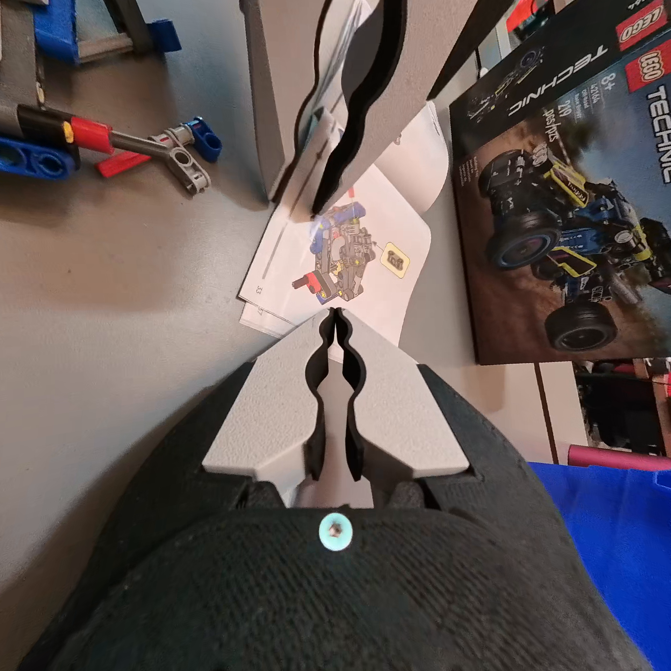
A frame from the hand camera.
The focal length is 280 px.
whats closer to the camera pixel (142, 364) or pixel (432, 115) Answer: pixel (142, 364)
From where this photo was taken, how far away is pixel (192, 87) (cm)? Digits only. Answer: 12.3
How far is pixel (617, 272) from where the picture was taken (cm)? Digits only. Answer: 18.2
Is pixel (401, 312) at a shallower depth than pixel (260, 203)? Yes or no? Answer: no
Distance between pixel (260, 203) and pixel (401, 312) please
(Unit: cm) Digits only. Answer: 11.2
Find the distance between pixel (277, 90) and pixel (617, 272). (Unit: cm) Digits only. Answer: 22.4
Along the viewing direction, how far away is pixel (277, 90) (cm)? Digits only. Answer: 9.6
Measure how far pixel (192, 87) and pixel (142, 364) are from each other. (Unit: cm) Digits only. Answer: 12.1
